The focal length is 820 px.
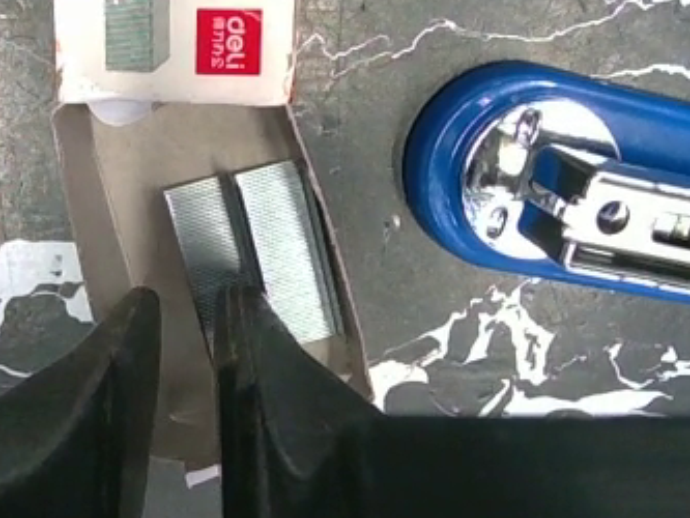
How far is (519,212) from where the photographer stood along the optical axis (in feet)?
0.479

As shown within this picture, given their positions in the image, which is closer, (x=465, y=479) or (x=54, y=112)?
(x=465, y=479)

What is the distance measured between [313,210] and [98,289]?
4.3 centimetres

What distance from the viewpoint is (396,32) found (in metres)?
0.142

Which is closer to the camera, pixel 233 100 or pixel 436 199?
pixel 233 100

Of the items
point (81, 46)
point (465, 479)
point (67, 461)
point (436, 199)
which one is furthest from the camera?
point (436, 199)

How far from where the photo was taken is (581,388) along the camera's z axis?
0.174 m

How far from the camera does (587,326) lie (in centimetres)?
16.9

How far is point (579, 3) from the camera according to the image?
0.146m

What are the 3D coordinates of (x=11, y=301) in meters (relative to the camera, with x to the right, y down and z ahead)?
(-0.062, 0.008, 0.147)

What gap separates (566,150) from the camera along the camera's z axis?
131 mm

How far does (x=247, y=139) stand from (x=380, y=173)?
0.98 inches

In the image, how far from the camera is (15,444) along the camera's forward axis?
0.072 m

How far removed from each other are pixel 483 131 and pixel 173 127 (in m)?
0.054

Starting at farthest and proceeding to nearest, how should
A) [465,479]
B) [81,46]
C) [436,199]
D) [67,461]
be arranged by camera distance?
[436,199], [81,46], [67,461], [465,479]

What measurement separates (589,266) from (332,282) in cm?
4.7

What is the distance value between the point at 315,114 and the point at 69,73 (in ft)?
0.147

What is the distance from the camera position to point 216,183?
0.146 meters

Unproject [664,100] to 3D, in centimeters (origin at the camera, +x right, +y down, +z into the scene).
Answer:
(5.5, -2.8, 15.0)

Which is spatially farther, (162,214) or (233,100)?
(162,214)

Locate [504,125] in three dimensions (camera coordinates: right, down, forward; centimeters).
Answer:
(2.7, -2.3, 14.2)

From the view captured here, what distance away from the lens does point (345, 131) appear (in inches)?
5.78
